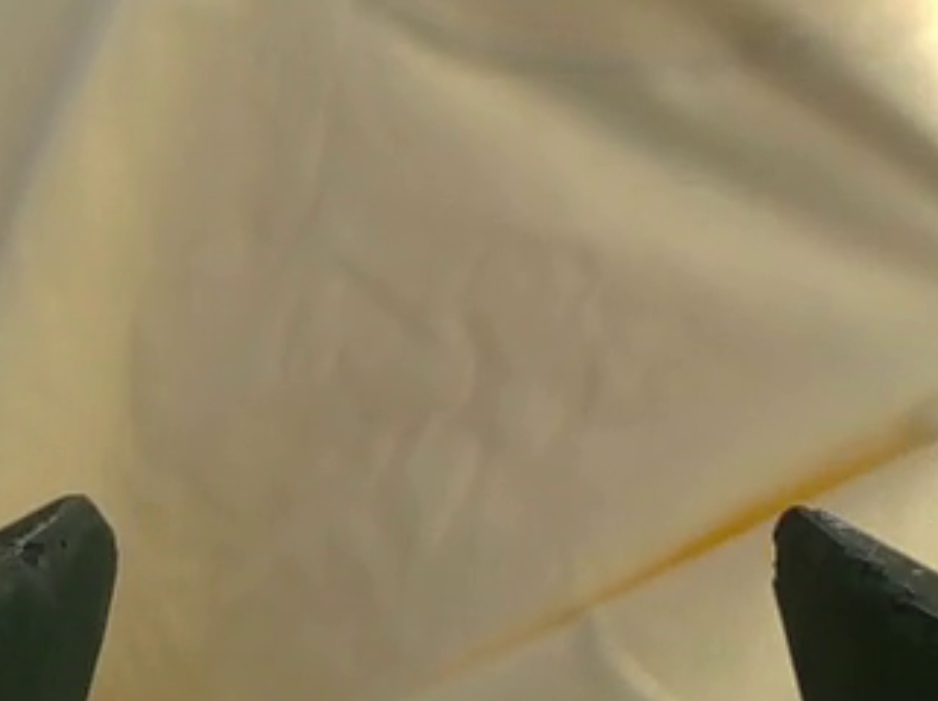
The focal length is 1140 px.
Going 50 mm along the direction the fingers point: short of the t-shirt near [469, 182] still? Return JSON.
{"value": true}
